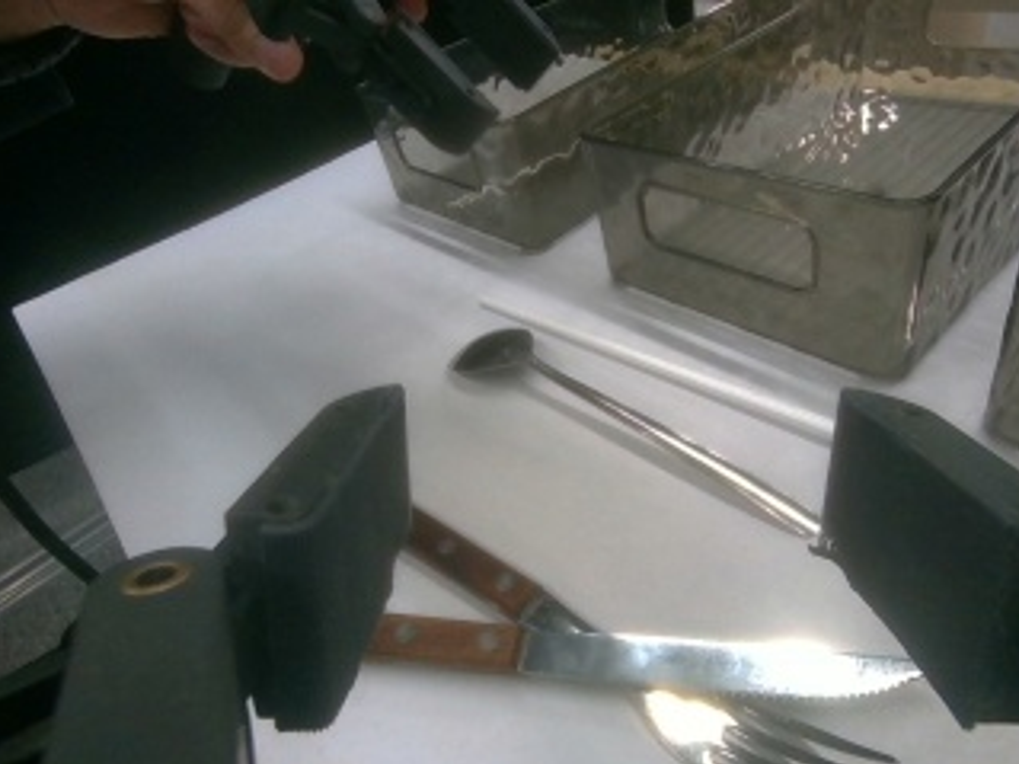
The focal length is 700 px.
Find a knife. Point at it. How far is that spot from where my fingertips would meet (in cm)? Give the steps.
Where the fingertips would meet: at (610, 425), depth ≈ 11.2 cm
Knife: at (777, 669), depth ≈ 18.8 cm
Forward = object depth - fingertip depth = 18.8 - 11.2 = 7.6 cm
Right of the fingertips ≈ 5.2 cm
Down from the fingertips ≈ 7.1 cm
Distance = sqrt(forward^2 + right^2 + down^2) = sqrt(7.6^2 + 5.2^2 + 7.1^2) = 11.6 cm
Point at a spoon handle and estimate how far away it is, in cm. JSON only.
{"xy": [787, 516], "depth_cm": 22.7}
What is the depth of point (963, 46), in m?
0.406
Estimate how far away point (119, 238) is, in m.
1.175
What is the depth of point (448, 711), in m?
0.200
